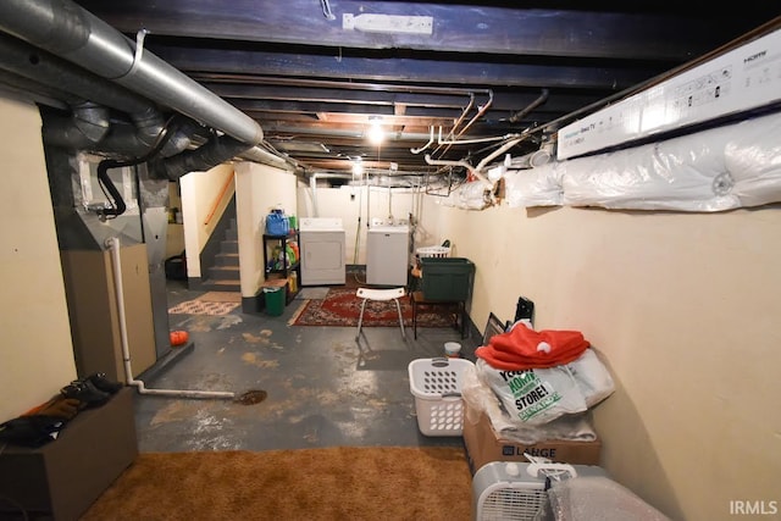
- Which one is farther, camera-wise: the cardboard box @ (515, 450) or the green storage container @ (447, 278)?
- The green storage container.
- Taking the white plastic laundry basket @ (438, 394) as the reference, how far behind it is the white pvc pipe @ (126, 344) in depth?
- 0.37 m.
- Say the depth of the point at (741, 215).
- 1.25 m.
- Looking at this photo, what's the depth of the point at (232, 60)?
- 1.76 m.
